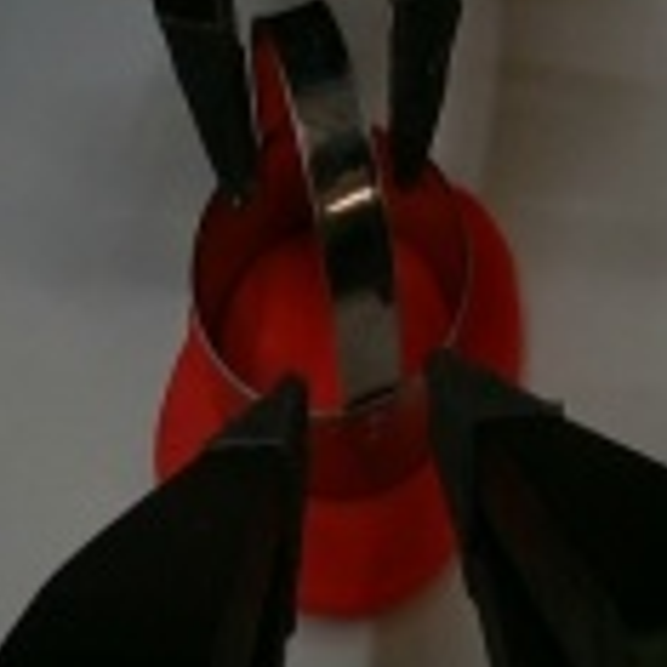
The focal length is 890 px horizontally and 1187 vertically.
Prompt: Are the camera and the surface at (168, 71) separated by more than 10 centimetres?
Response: Yes

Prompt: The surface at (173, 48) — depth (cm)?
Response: Around 16.9 centimetres

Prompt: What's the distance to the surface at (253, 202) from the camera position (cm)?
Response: Around 19.3 centimetres

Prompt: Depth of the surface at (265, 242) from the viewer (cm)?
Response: Around 20.2 centimetres

